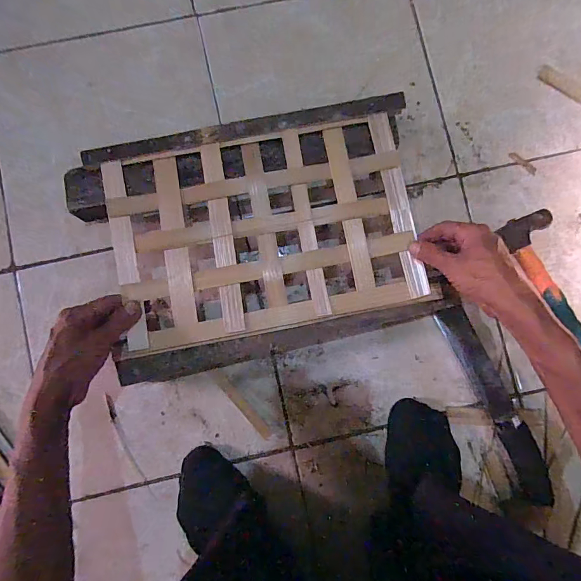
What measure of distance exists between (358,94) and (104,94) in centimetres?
34.8

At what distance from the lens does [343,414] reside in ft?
1.60

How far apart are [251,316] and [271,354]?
80mm

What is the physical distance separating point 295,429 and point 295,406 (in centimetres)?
2.8

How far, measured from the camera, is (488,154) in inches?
20.29

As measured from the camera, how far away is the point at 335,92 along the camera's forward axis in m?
0.52

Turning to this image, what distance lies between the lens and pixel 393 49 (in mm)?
525

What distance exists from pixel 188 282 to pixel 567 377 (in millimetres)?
381

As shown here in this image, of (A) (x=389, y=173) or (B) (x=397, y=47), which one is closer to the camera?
(A) (x=389, y=173)

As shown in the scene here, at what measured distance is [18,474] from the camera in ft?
1.05

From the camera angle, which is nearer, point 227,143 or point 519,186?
point 227,143

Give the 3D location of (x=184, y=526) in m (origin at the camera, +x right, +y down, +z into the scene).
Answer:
(-0.128, 0.285, 0.454)

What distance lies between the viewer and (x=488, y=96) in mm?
522

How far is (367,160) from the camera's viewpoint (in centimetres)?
45.2

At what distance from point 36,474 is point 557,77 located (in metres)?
0.78

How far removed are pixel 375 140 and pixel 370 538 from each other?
47.6 cm

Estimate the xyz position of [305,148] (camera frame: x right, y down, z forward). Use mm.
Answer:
(18, -171, 452)

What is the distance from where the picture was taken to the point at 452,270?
1.311 ft

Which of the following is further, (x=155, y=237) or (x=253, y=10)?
(x=253, y=10)

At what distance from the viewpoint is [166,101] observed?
51.3cm

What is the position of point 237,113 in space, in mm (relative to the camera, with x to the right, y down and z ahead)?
(-73, -244, 518)
